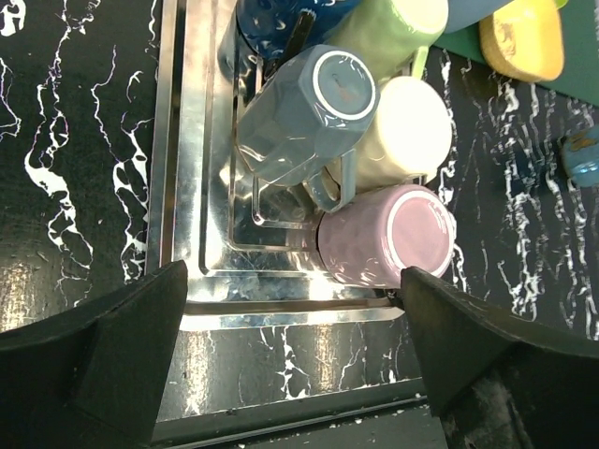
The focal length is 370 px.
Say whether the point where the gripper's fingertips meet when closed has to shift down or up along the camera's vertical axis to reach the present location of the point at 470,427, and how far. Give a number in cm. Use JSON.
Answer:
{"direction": "down", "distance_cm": 3.2}

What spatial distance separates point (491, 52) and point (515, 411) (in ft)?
1.632

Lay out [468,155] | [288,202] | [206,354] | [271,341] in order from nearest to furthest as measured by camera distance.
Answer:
[206,354]
[271,341]
[288,202]
[468,155]

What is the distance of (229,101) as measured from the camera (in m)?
0.318

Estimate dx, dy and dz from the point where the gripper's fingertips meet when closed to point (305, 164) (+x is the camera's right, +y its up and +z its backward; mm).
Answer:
(5, 68, -129)

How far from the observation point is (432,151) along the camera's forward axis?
11.87 inches

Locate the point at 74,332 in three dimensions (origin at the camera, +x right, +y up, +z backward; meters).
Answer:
(-0.048, -0.022, -0.077)

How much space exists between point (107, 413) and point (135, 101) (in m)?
0.259

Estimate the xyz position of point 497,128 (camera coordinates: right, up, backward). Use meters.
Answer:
(0.260, 0.132, -0.479)

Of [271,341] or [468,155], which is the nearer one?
[271,341]

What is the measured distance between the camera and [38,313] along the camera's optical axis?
24.3 centimetres

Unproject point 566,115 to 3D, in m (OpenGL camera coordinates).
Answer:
(0.410, 0.174, -0.556)

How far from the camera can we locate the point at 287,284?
0.324 meters

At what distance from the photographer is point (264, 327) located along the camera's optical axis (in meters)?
0.312

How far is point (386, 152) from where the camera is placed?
0.286 metres

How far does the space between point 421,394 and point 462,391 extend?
1.060ft

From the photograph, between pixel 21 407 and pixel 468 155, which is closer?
pixel 21 407

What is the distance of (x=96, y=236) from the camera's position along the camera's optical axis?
26.3cm

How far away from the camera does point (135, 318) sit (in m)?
0.100

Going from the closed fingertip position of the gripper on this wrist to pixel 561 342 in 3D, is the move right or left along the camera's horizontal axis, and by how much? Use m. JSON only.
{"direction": "right", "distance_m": 0.055}

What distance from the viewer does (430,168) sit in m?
0.302

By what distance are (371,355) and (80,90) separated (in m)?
0.336

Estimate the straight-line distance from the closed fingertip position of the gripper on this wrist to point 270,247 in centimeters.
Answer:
17.4

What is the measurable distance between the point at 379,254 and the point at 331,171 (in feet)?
0.343

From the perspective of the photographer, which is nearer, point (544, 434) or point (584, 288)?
point (544, 434)

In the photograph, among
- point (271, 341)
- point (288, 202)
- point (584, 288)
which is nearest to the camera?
point (271, 341)

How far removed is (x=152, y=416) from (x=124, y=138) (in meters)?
0.226
